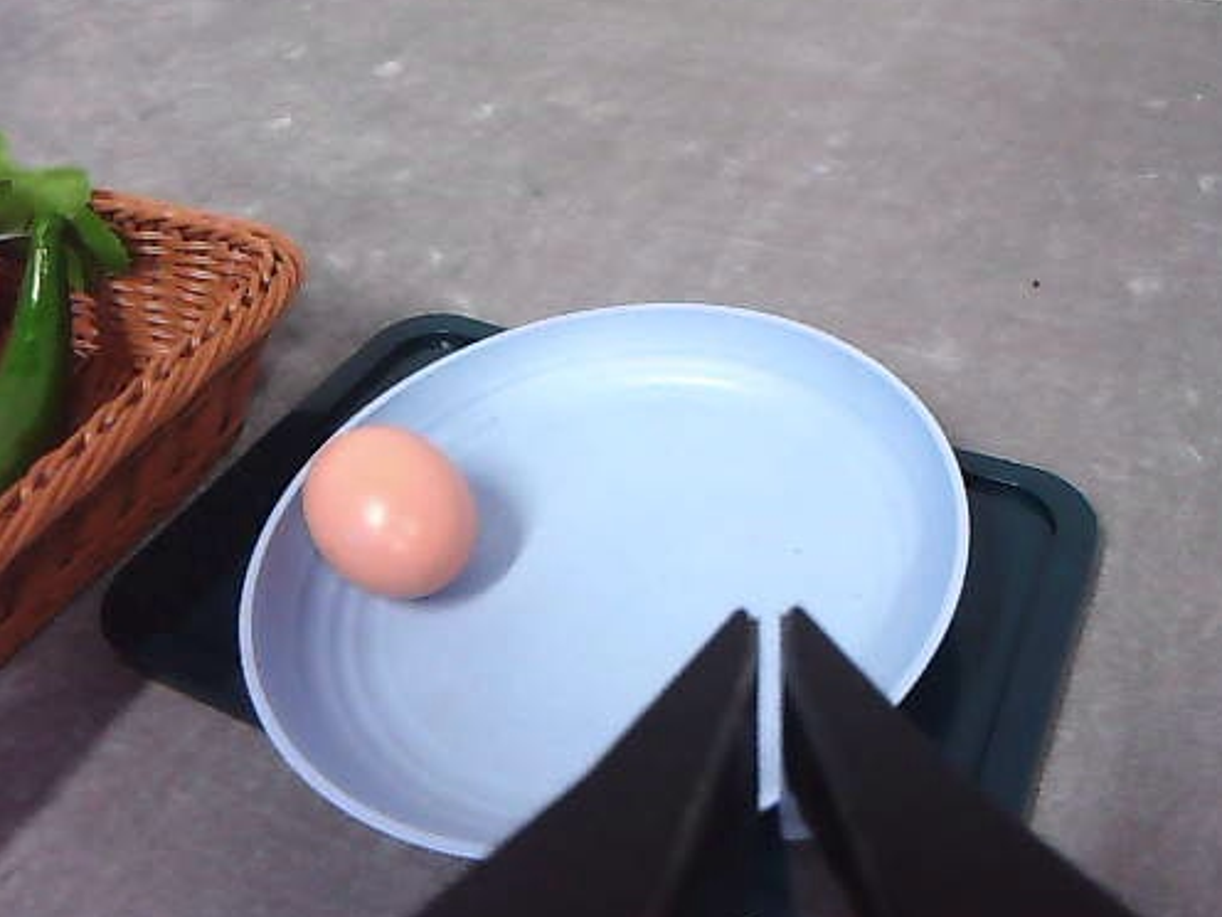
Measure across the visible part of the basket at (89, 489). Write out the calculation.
Real span ≈ 14.2 cm
Opposite edges: (37, 630), (207, 215)
Span in pixels = sqrt((207 - 37)^2 + (630 - 215)^2) = 448 px
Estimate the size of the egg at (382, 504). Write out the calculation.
Real span ≈ 5.2 cm
Opposite edges: (324, 446), (455, 577)
Span in pixels = sqrt((455 - 324)^2 + (577 - 446)^2) = 185 px
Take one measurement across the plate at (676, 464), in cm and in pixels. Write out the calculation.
Real span ≈ 19.2 cm
Opposite edges: (239, 636), (964, 506)
Span in pixels = sqrt((964 - 239)^2 + (636 - 506)^2) = 737 px
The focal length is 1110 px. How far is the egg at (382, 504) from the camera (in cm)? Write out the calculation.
Depth = focal length * real span / span in pixels = 1110 * 5.2 / 185 = 31.2 cm
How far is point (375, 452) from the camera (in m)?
0.313
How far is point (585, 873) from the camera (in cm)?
7.2
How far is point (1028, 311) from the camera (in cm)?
42.3
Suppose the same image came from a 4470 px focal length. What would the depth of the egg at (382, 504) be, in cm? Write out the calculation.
Depth = focal length * real span / span in pixels = 4470 * 5.2 / 185 = 125.6 cm
